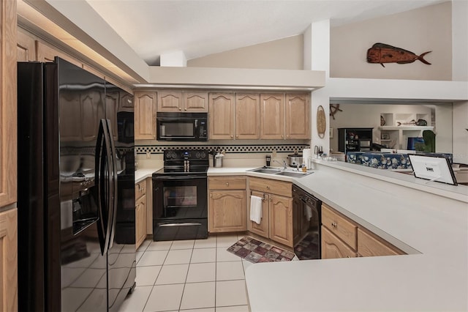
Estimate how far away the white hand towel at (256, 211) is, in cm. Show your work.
Opposite edges: (257, 196), (256, 224)
Actual span ≈ 36.1 cm
Apparent span = sqrt((257 - 256)^2 + (224 - 196)^2) = 28 px
Focal length ≈ 230 px
Depth = focal length * actual span / apparent span = 230 * 36.1 / 28 = 296.5 cm
